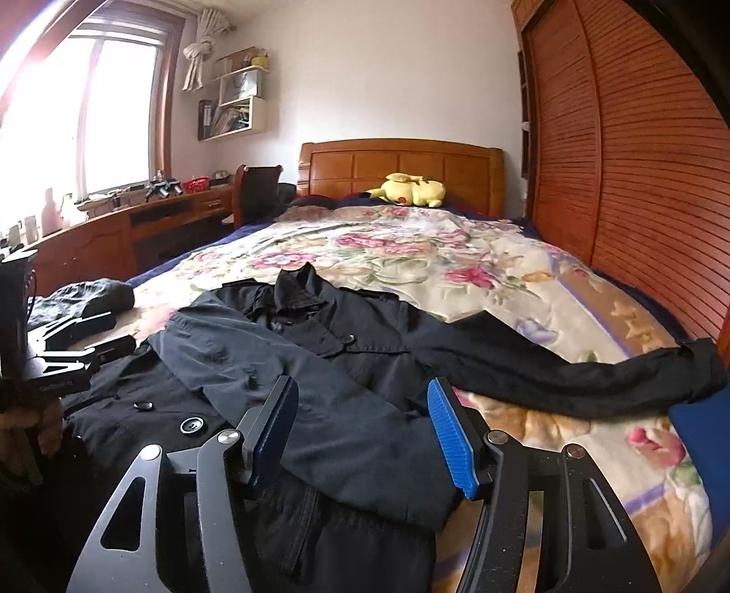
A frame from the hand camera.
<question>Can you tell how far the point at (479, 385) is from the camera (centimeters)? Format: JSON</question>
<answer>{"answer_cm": 30.4}</answer>
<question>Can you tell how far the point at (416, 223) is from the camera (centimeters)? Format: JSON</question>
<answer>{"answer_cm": 136.0}</answer>
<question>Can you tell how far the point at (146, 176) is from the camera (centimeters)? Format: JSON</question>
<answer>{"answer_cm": 142.8}</answer>
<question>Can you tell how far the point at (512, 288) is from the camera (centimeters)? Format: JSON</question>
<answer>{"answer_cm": 58.4}</answer>
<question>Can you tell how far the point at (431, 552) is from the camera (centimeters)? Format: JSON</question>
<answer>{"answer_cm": 14.4}</answer>
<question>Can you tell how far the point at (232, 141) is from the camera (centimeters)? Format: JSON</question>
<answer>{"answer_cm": 174.5}</answer>
